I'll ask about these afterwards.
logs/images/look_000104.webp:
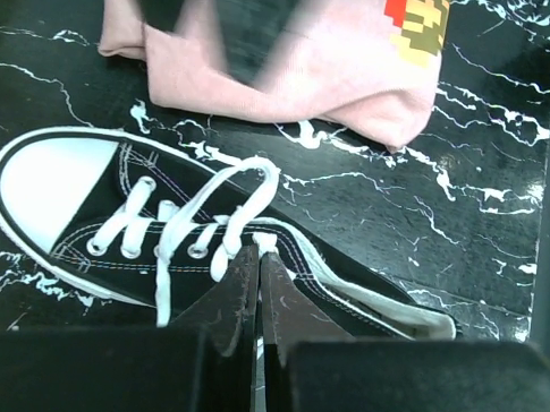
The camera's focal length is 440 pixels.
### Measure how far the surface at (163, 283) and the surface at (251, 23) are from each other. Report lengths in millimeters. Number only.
156

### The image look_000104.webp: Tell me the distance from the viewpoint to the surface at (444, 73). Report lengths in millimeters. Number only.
328

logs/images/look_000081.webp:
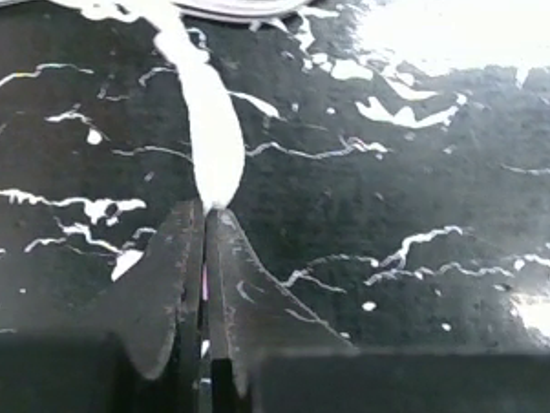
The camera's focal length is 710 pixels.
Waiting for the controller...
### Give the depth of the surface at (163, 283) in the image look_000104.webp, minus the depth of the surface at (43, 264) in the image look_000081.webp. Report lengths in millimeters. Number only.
-92

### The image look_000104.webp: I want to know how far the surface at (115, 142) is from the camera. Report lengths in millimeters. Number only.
240

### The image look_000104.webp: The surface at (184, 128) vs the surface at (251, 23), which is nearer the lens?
surface at (251, 23)

